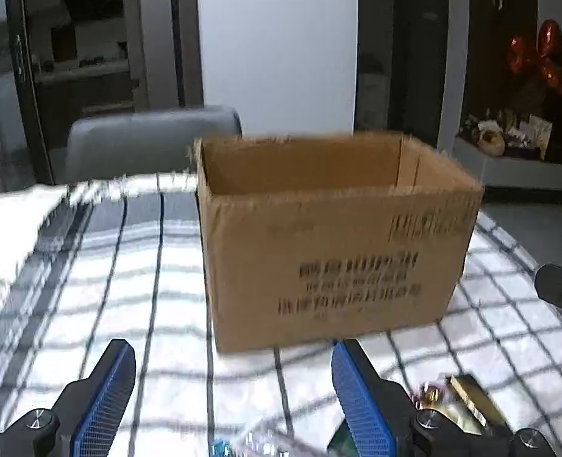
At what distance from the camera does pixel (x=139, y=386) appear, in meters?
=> Maybe 0.279 meters.
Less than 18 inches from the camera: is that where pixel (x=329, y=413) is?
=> Yes
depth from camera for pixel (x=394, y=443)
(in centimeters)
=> Pixel (x=394, y=443) sits about 7.0 centimeters away.
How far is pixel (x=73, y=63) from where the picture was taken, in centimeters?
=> Maybe 299.0 centimeters.
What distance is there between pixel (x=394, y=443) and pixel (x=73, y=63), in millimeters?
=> That's roughly 3916 millimeters.
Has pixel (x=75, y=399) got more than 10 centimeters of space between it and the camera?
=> No
